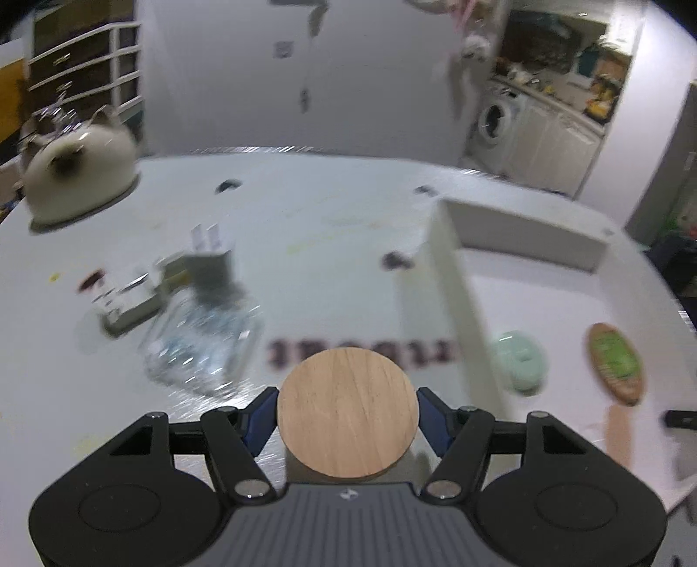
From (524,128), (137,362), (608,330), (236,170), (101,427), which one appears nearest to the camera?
(101,427)

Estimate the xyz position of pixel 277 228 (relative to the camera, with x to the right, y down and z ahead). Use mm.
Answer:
(-70, -89, 309)

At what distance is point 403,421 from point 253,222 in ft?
0.855

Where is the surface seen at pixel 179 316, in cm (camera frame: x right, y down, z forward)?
(-12.8, -0.1, 22.5)

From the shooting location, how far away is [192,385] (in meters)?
0.191

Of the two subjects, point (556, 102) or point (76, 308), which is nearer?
point (76, 308)

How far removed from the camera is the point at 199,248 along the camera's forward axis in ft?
0.685

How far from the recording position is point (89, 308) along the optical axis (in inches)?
8.43

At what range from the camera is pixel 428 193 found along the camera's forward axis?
403mm

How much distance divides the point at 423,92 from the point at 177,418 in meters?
1.096

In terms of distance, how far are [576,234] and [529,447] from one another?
0.366 metres

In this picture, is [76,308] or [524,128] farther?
[524,128]

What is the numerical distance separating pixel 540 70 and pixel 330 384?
3.496m

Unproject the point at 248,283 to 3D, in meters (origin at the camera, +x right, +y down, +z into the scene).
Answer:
(-0.081, -0.028, 0.256)

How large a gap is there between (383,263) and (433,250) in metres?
0.051

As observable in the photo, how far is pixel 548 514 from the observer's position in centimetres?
4.5

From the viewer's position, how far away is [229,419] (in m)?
0.101

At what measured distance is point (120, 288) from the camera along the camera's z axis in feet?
0.692

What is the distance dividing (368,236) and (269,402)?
0.763ft

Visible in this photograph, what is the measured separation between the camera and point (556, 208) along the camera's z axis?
0.473 metres

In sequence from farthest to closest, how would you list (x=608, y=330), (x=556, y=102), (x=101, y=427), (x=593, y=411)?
(x=556, y=102) → (x=608, y=330) → (x=593, y=411) → (x=101, y=427)

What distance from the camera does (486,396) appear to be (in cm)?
18.8
